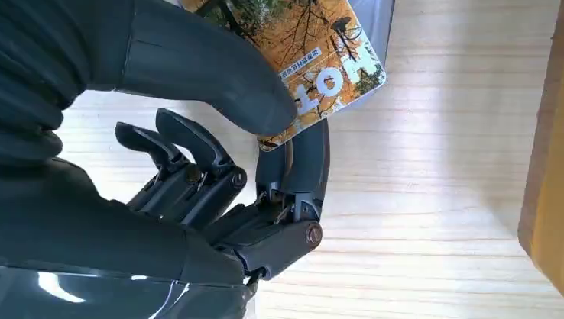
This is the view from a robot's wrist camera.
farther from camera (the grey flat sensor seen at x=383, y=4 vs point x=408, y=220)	point x=408, y=220
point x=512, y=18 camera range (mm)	110
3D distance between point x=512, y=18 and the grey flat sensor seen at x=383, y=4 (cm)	5
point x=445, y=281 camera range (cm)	15
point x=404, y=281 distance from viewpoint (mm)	157
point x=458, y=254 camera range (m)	0.14
